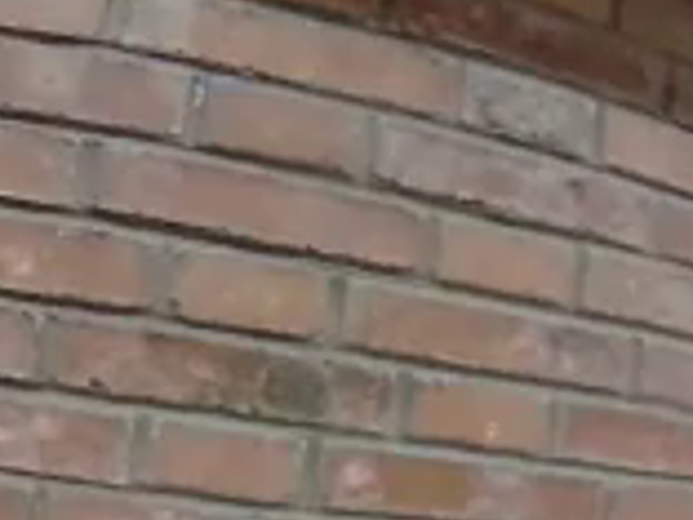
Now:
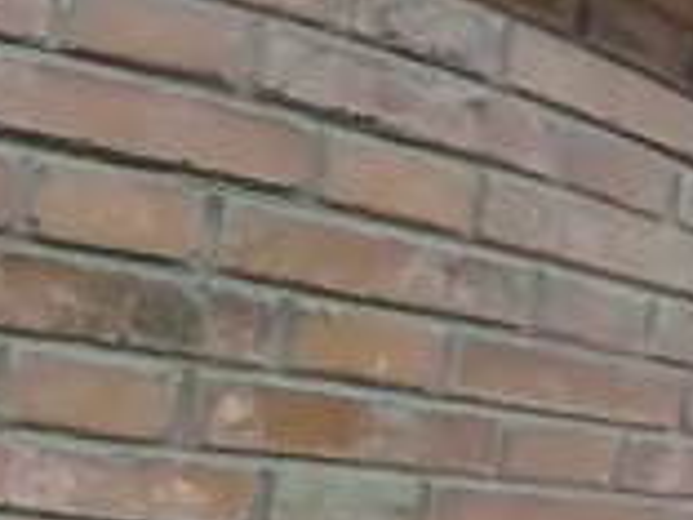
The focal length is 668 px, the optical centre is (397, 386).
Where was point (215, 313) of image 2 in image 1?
[339, 385]
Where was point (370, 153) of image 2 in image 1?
[479, 234]
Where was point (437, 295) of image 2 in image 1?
[542, 365]
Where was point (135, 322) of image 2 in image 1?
[266, 395]
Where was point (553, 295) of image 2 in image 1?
[650, 361]
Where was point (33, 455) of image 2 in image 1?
[169, 517]
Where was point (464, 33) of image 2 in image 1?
[560, 118]
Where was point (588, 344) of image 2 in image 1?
[685, 406]
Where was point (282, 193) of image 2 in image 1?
[399, 274]
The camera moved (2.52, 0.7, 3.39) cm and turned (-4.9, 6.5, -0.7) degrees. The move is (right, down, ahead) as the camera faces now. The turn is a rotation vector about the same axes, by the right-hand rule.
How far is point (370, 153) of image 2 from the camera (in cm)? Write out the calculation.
Match in image 1: (479, 234)
Lens distortion: too large to triangulate
Estimated depth ≈ 44.5 cm
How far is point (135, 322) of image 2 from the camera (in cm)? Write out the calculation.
Match in image 1: (266, 395)
Lens distortion: too large to triangulate
Estimated depth ≈ 41.1 cm
